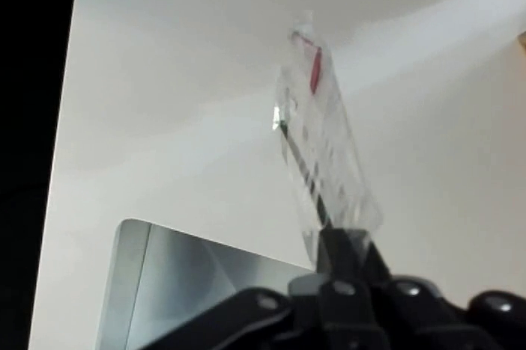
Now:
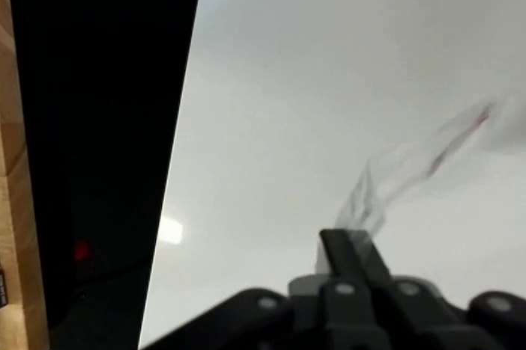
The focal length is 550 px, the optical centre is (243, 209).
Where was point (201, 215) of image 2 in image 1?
[90, 118]
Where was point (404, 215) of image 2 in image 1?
[228, 107]
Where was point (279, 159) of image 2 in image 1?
[145, 75]
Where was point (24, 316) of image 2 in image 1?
out of view
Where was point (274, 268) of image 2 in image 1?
[146, 151]
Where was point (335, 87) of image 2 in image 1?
[179, 25]
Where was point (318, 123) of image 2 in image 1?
[170, 49]
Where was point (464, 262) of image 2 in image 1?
[264, 134]
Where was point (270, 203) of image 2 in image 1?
[141, 105]
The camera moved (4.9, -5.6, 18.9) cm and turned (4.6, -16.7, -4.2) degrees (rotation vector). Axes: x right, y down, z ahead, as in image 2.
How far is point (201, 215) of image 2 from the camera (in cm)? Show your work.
Same point in image 1: (90, 118)
Lens distortion: small
With the camera's turn undone = (90, 118) rotated by (-4.6, 16.7, 4.2) degrees = (260, 161)
Parallax in x = 260 - 201 = 59 px
Pixels from centre = 260 - 243 = 17 px
Depth = (focal length · move right - pixels from centre · move ahead) / parallax = (550 · 4.9 - 17 · 18.9) / 59 = (2695 - 321.3) / 59 = 2373.7 / 59 = 40.2 cm
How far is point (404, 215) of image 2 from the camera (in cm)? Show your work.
Same point in image 1: (228, 107)
Lens distortion: small
With the camera's turn undone = (228, 107) rotated by (-4.6, 16.7, 4.2) degrees = (397, 155)
Parallax in y = 155 - 215 = -60 px
Pixels from centre = 155 - 209 = -54 px
Depth = (focal length · move down - pixels from centre · move ahead) / parallax = (550 · (-5.6) - (-54) · 18.9) / (-60) = (-3080 - (-1020.6)) / (-60) = -2059.4 / (-60) = 34.3 cm
